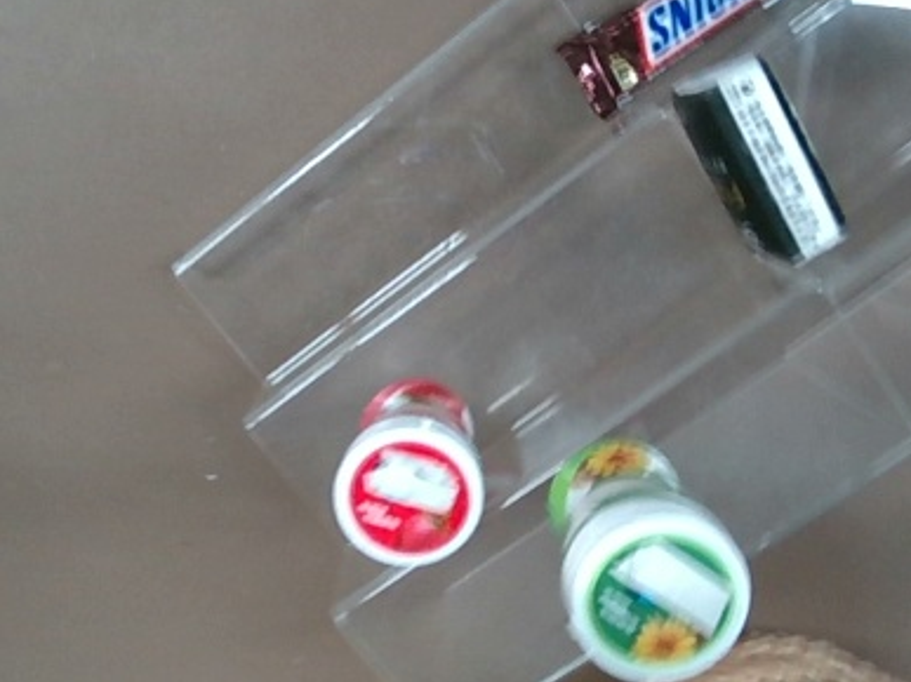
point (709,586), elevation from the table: 234 millimetres
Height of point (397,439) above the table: 172 millimetres
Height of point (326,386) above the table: 87 millimetres
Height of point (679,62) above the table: 29 millimetres
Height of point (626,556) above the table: 232 millimetres
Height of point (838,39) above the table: 18 millimetres
